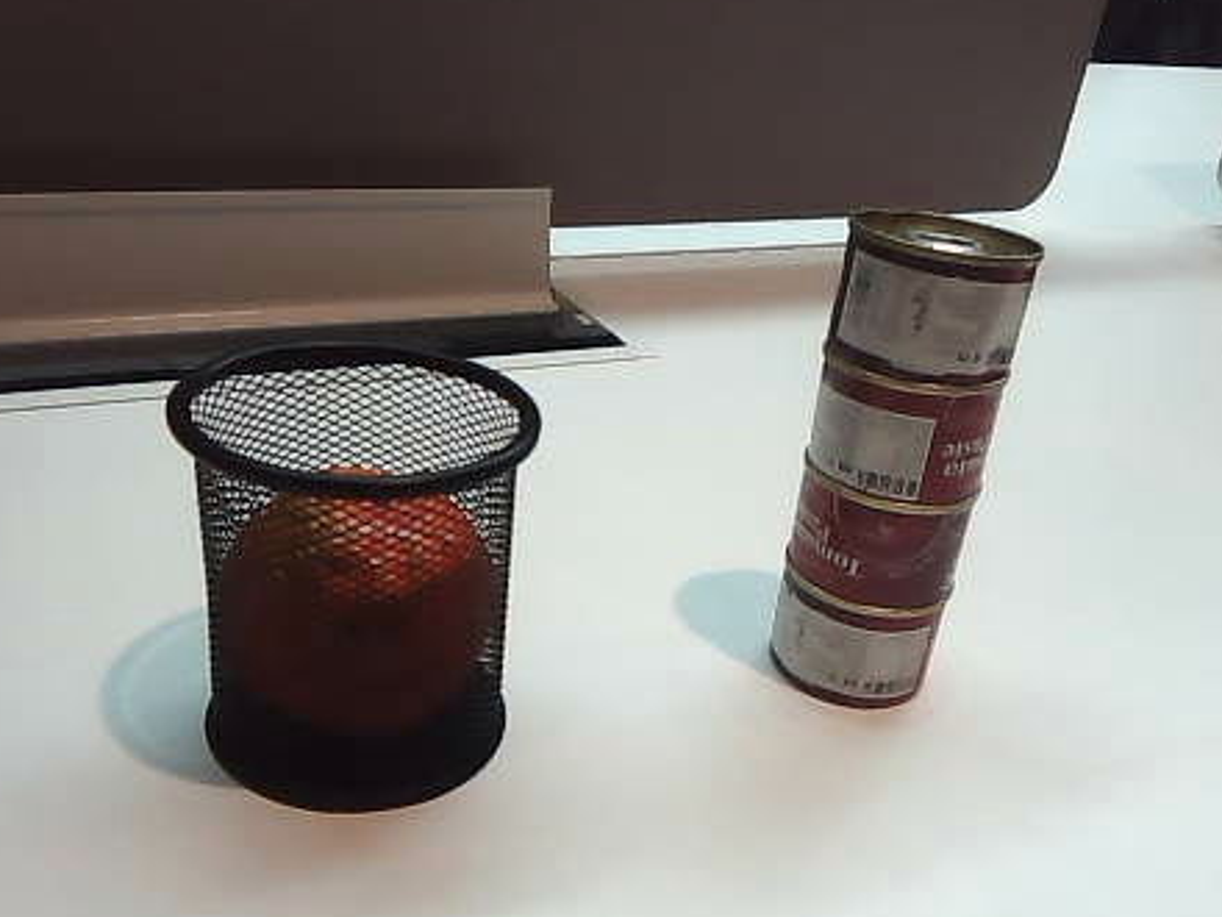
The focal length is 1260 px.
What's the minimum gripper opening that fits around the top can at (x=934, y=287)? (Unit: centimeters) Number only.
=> 4.9
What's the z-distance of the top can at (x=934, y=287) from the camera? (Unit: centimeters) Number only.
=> 33.3
